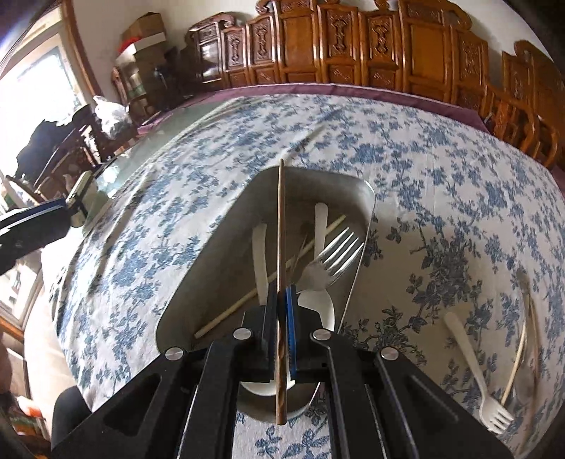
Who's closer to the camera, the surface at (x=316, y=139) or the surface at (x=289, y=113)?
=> the surface at (x=316, y=139)
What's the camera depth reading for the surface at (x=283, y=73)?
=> 39.8 in
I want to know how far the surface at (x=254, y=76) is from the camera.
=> 43.2 in
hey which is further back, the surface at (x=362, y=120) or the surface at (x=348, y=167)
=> the surface at (x=362, y=120)
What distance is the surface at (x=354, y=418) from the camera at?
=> 1.5 in
